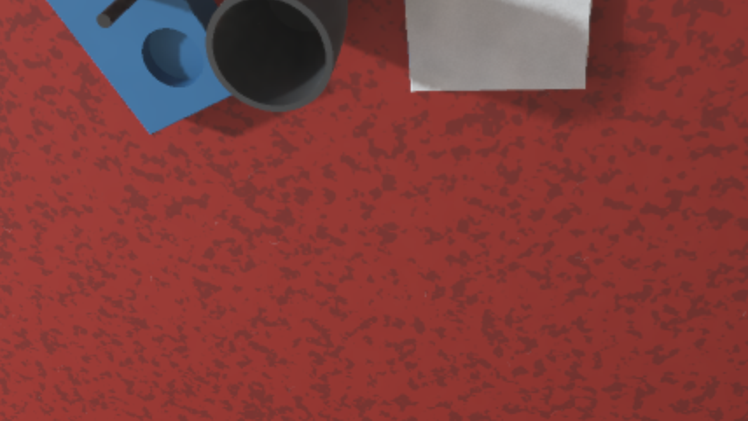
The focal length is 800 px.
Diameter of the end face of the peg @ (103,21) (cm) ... 0.6
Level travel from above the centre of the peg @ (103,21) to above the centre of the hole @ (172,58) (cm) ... 3.2
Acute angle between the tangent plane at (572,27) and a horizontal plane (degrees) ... 0
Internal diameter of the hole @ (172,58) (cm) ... 2.8
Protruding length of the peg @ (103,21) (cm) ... 3.4
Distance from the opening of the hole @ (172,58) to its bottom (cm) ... 0.8
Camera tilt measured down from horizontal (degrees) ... 53
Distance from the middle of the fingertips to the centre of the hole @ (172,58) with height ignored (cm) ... 13.5
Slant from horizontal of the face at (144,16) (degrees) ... 0
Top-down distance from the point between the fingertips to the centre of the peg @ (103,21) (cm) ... 13.2
